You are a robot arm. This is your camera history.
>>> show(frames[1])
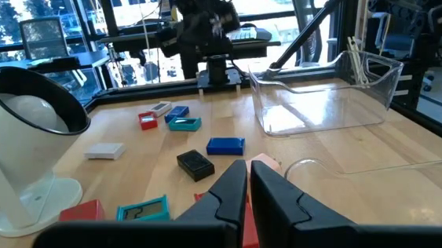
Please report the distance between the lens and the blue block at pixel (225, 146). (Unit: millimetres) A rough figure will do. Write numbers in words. Four hundred thirty millimetres
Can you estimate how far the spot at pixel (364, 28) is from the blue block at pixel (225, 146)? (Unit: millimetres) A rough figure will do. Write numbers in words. Five hundred eighty-five millimetres
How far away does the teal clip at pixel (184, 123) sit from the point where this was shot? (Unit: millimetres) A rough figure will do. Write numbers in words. Five hundred forty-seven millimetres
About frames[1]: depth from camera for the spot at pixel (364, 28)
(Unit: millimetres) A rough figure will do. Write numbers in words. Seven hundred twenty millimetres
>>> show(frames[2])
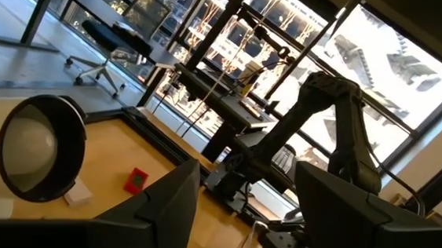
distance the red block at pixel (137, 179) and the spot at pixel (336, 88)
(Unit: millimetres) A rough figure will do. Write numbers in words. Four hundred fifty-four millimetres
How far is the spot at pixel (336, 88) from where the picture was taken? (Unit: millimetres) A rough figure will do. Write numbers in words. Five hundred twelve millimetres
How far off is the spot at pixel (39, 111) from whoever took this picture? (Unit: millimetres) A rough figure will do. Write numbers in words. Two hundred seventy-seven millimetres
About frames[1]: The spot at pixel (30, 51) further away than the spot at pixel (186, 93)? Yes
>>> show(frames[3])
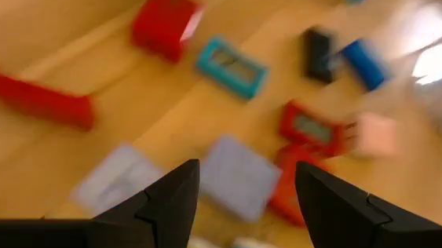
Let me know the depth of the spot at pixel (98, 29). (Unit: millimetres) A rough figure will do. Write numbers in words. Two hundred eighteen millimetres
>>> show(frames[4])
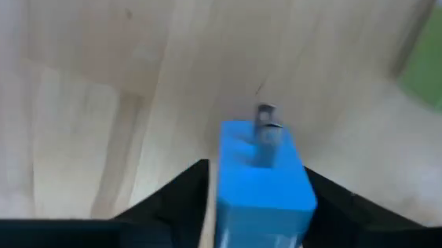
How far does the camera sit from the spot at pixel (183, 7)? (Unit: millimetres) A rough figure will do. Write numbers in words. Eighty-five millimetres
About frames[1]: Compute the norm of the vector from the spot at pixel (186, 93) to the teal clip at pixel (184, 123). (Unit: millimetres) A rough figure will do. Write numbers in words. Two hundred twenty-eight millimetres
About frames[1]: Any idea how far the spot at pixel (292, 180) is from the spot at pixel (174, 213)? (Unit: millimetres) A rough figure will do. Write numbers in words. One hundred sixty-six millimetres
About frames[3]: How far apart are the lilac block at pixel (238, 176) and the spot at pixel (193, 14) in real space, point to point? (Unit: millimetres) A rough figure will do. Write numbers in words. One hundred forty-five millimetres
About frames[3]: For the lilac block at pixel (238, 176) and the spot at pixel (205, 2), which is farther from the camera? The spot at pixel (205, 2)
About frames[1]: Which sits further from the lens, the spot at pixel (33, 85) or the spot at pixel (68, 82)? The spot at pixel (68, 82)
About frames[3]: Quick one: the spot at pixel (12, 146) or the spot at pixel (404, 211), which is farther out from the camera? The spot at pixel (12, 146)
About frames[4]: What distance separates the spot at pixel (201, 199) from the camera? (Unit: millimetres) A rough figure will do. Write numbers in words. Eighty-eight millimetres
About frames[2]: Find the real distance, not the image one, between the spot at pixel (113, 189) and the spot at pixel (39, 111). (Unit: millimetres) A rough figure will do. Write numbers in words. Two hundred fifty millimetres
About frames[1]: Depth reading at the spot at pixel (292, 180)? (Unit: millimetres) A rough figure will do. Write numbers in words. Three hundred fifty-four millimetres
